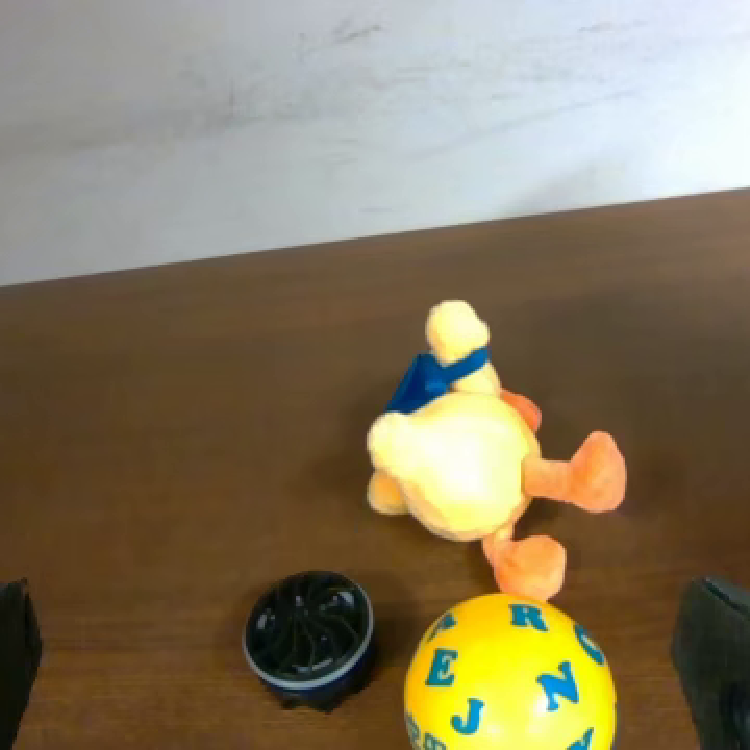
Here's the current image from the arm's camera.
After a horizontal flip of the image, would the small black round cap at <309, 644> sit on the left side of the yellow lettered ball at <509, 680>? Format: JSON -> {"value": "no"}
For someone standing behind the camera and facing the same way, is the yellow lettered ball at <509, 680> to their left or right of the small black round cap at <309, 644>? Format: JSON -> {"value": "right"}
